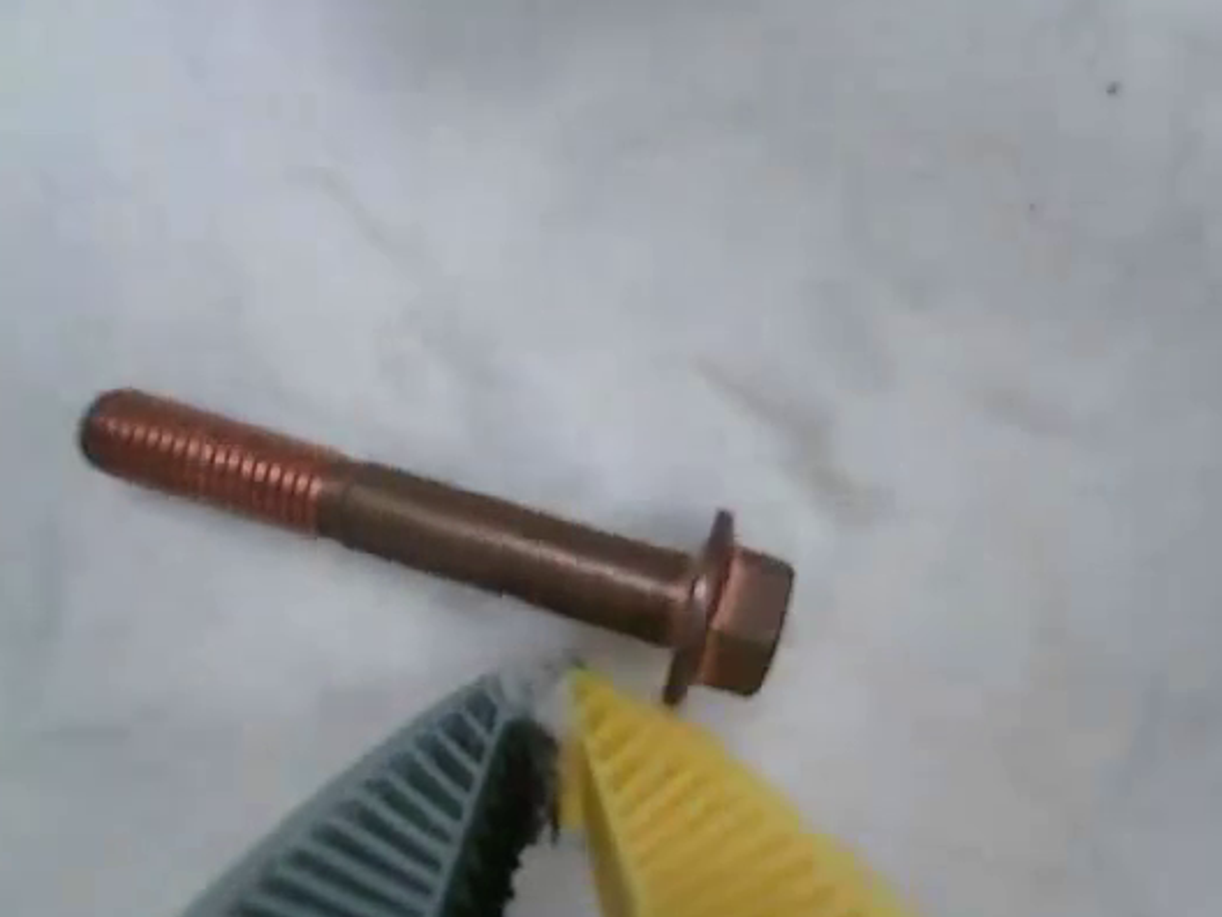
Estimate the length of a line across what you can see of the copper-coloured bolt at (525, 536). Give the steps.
Real size ≈ 6.5 cm
Endpoints: (229, 417), (779, 639)
Size in the image = √((779 - 229)² + (639 - 417)²) = 593 px
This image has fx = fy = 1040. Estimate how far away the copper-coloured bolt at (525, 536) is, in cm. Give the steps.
Depth = focal length · real size / size in the image = 1040 · 6.5 / 593 = 11.4 cm
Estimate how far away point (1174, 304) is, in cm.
10.8
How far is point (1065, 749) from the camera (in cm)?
11.8
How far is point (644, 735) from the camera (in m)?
0.111
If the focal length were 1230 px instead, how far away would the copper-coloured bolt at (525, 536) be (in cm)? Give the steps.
Depth = focal length · real size / size in the image = 1230 · 6.5 / 593 = 13.5 cm
